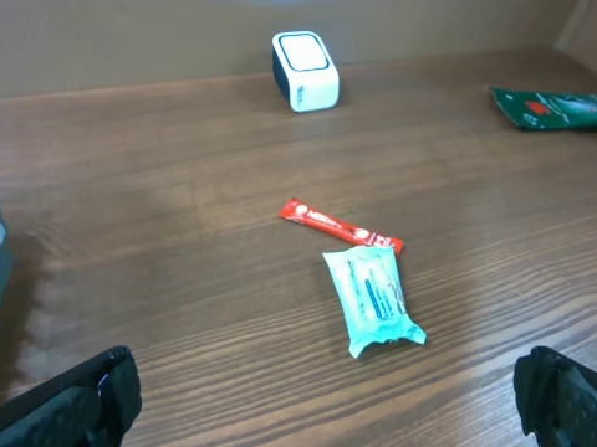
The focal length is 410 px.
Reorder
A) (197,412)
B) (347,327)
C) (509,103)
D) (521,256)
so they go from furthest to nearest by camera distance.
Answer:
1. (509,103)
2. (521,256)
3. (347,327)
4. (197,412)

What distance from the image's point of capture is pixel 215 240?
1.584 feet

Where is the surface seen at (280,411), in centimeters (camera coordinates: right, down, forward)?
(-1.5, 16.5, 35.3)

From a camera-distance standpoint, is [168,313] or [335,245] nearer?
[168,313]

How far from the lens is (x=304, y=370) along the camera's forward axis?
1.243ft

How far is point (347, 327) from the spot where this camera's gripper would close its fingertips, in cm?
30.5

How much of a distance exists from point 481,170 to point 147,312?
50.1cm

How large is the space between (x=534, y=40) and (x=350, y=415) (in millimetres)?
1008

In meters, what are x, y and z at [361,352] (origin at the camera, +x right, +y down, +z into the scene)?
(0.062, 0.127, 0.392)

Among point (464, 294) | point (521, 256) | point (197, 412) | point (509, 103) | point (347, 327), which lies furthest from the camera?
point (509, 103)

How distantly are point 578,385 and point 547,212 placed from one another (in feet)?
1.846

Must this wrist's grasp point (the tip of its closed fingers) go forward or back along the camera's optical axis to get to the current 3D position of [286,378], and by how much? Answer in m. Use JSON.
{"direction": "forward", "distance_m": 0.279}

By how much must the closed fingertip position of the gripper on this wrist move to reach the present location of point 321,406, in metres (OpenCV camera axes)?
(0.014, 0.129, 0.262)

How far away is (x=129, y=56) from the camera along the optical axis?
67.7 centimetres

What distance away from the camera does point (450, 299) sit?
1.436 ft

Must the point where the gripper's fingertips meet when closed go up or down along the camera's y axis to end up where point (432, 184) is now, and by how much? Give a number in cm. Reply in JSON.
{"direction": "up", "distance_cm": 9.1}

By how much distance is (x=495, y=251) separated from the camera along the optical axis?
1.607ft

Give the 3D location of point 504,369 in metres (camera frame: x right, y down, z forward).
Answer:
(0.206, 0.146, 0.384)

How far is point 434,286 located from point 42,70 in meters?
0.662

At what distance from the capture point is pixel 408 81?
2.555ft

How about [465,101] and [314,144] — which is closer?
[314,144]

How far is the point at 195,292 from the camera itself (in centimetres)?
43.2

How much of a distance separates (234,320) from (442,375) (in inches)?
8.31

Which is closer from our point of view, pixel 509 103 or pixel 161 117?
pixel 161 117

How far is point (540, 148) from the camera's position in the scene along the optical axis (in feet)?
2.140

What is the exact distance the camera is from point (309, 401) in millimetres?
359

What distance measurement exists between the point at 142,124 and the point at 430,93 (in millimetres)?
514
